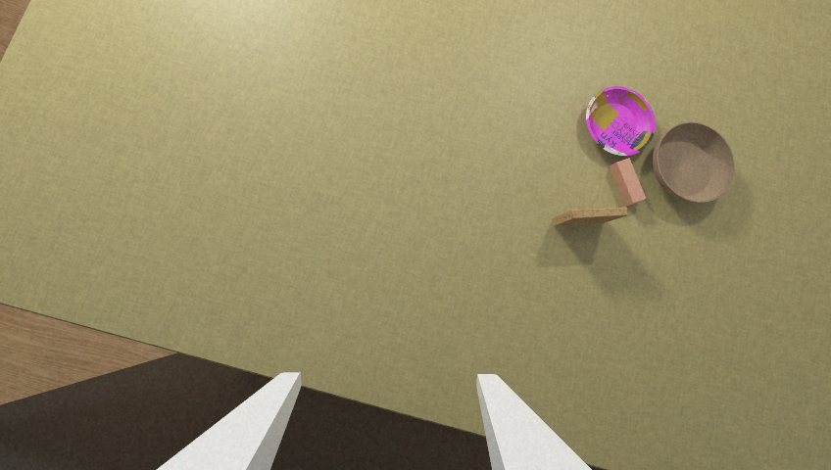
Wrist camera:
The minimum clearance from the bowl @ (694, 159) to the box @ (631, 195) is 2.5cm.
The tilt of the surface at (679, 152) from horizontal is 0°.
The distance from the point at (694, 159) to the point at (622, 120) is 11.3cm.
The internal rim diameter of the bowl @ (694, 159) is 10.8cm.
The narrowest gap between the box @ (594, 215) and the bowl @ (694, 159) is 8.3cm.
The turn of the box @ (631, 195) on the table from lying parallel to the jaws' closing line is 71°.
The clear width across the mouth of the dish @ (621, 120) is 9.1cm.
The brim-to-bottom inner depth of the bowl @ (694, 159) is 2.3cm.
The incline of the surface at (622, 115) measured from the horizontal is 0°.
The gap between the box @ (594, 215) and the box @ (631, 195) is 3.6cm.
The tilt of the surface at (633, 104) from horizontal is 42°.
